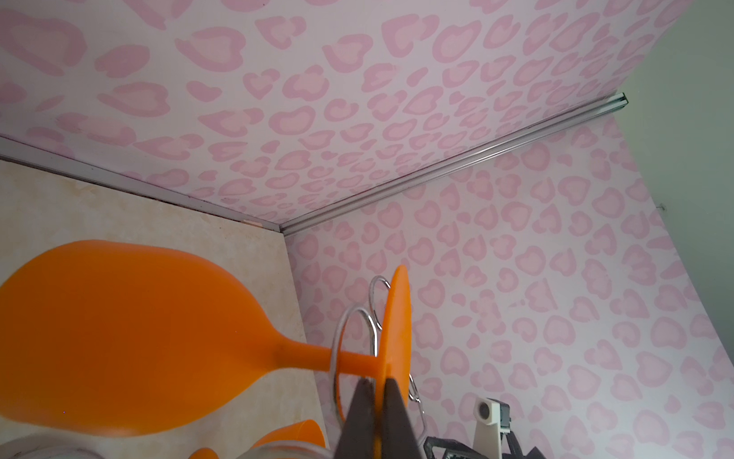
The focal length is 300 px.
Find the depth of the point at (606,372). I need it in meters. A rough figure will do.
0.70

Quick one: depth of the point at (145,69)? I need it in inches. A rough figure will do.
13

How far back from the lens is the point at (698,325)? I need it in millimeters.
674

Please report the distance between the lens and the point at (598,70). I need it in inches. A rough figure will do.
25

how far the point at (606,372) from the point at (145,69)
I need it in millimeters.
1007

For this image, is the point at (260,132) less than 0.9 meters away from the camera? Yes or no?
yes

